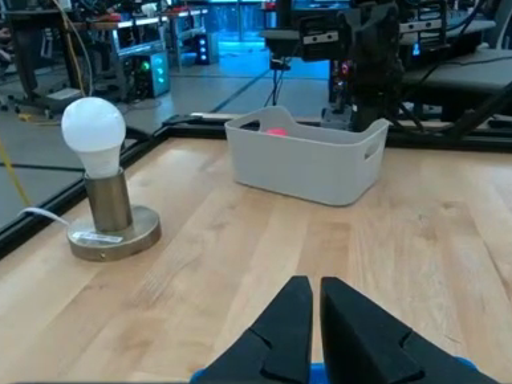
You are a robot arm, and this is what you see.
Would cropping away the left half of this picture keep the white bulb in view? no
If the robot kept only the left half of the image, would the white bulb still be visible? yes
